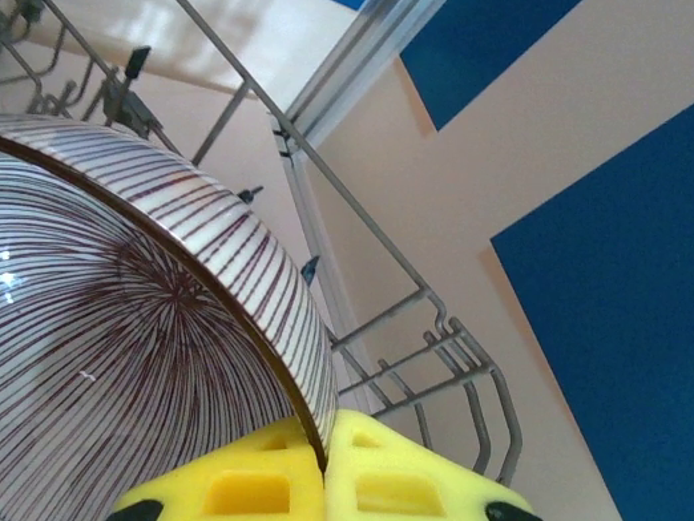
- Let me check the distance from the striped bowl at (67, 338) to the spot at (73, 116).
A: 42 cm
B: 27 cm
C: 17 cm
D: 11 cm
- B
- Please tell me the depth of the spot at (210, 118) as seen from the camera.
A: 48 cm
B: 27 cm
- A
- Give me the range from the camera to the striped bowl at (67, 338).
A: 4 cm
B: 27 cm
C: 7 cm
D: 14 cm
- D
